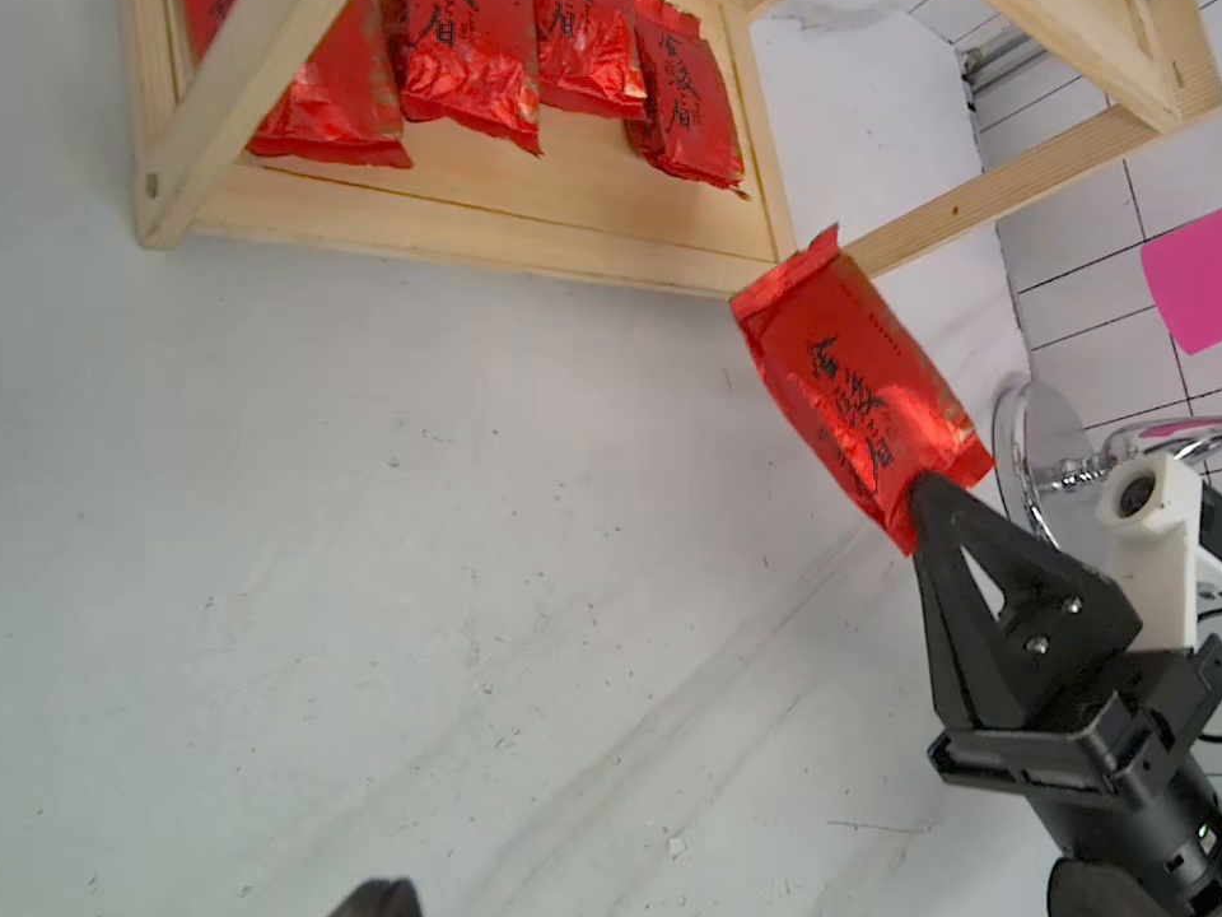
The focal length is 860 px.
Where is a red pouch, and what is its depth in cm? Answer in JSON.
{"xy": [866, 400], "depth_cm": 28.8}
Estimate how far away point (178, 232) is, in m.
0.250
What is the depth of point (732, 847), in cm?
36.4
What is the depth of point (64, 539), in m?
0.222
